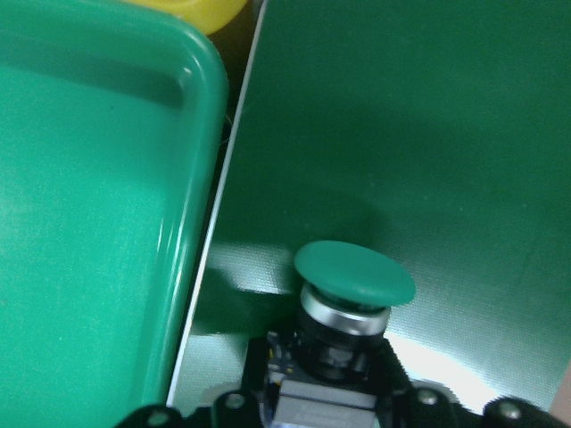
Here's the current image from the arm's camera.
- How far is the spot at [171, 168] located from the spot at [15, 131]?
Options: 72 millimeters | 45 millimeters
- 72 millimeters
- How far is the spot at [453, 193] located from the spot at [195, 120]?
Options: 70 millimeters | 106 millimeters
- 106 millimeters
- How far is the spot at [529, 321] located from the spot at [300, 279]?
Options: 658 millimeters | 177 millimeters | 341 millimeters | 92 millimeters
- 92 millimeters
- Where along the depth axis is the spot at [171, 168], counting from the camera?
Options: 198 millimeters | 104 millimeters
- 198 millimeters
- So how far away from us is the spot at [529, 321] in this picture?
Options: 326 millimeters | 160 millimeters | 39 millimeters | 79 millimeters
- 160 millimeters
- Guess how far the spot at [518, 215] is from the lens.
Options: 319 millimeters | 1416 millimeters | 151 millimeters | 672 millimeters
- 151 millimeters
- From where this photo was taken, how far away is the spot at [195, 120]?
Options: 173 millimeters | 365 millimeters | 82 millimeters
- 173 millimeters
- Answer this for the image: the spot at [453, 193] closer to the camera than the spot at [15, 131]?
Options: Yes | No
- Yes
